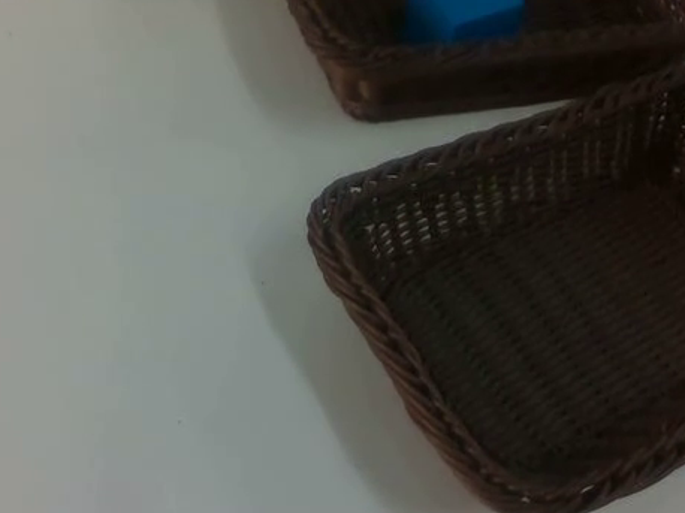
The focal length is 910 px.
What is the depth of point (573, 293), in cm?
48.6
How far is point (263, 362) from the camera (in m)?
0.459
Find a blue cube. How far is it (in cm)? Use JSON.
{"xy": [447, 9], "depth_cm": 51.9}
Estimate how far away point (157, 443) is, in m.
0.429
